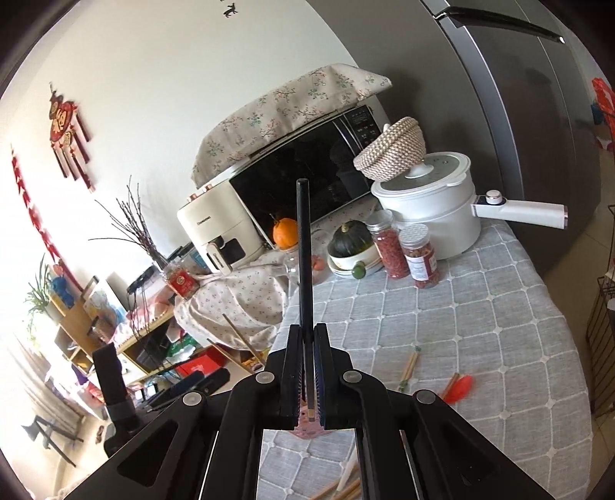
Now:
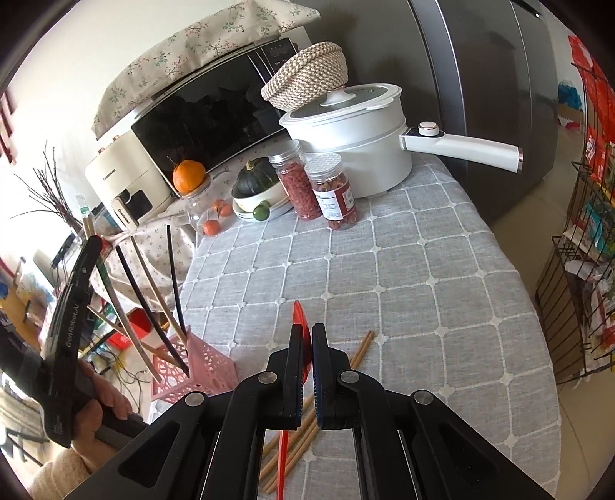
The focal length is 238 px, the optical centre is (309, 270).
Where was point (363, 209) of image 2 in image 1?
[443, 270]
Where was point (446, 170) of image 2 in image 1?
[508, 229]
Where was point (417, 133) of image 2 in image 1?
[485, 201]
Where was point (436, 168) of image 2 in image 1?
[500, 229]
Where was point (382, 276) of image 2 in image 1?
[459, 327]
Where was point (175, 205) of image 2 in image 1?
[269, 256]
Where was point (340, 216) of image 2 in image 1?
[426, 277]
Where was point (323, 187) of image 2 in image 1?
[414, 253]
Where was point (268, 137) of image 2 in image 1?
[355, 200]
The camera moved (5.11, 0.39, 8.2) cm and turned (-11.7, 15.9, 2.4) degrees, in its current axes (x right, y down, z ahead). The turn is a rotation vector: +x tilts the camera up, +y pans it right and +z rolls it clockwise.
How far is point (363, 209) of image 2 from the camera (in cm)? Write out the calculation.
Match in image 1: (443, 270)
Lens distortion: too large to triangulate
Depth by eye ≈ 40.6 cm
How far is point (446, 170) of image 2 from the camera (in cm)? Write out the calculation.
Match in image 1: (508, 229)
Lens distortion: too large to triangulate
Depth by eye ≈ 39.2 cm
